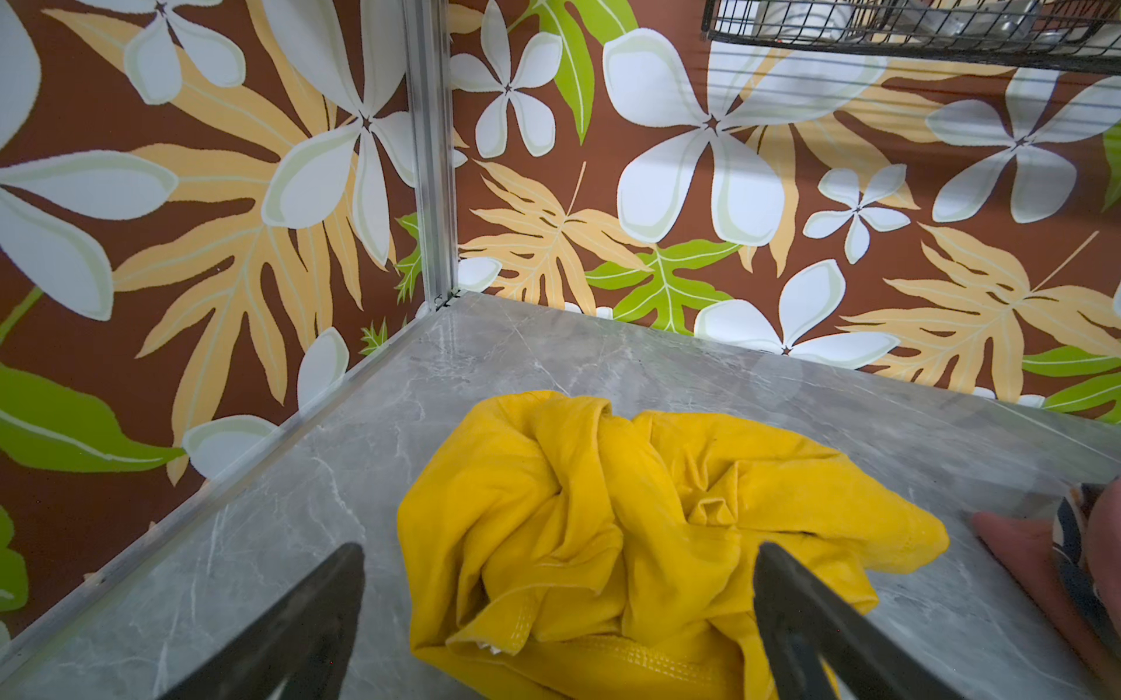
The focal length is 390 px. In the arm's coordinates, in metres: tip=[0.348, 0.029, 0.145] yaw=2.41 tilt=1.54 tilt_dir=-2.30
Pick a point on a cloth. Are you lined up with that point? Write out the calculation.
Cloth: at (637, 503)
Where the gripper would land if it went straight down: below the image
Gap right in the image ≈ 0.040 m
Gap up in the image ≈ 0.060 m
Image right, in the arm's axes = (cos(yaw), sin(yaw)) = (cos(2.41), sin(2.41)) = (-0.744, 0.668)
Image up, in the arm's axes = (-sin(yaw), cos(yaw)) = (-0.668, -0.744)
Move = gap right × image right + gap up × image up = 0.040 × (-0.744, 0.668) + 0.060 × (-0.668, -0.744) = (-0.070, -0.018) m
New position = tip + move = (0.348, 0.029) + (-0.070, -0.018) = (0.278, 0.011) m
Distance to move = √((-0.070)² + (-0.018)²) = 0.072 m
Lined up (within 0.02 m)? 0.072 ≥ 0.02, so no
